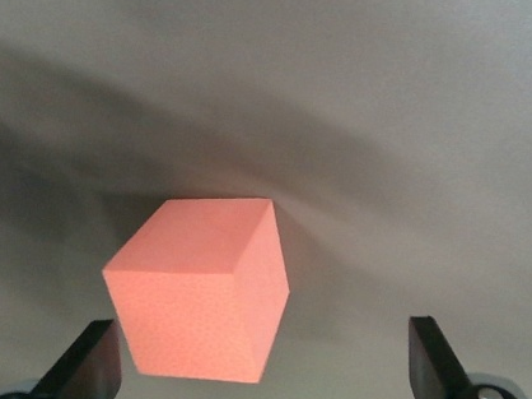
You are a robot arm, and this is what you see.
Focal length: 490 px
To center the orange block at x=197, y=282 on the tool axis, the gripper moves 1.1 in to the left and 0.1 in up.
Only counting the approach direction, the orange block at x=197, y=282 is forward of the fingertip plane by 1.2 in.
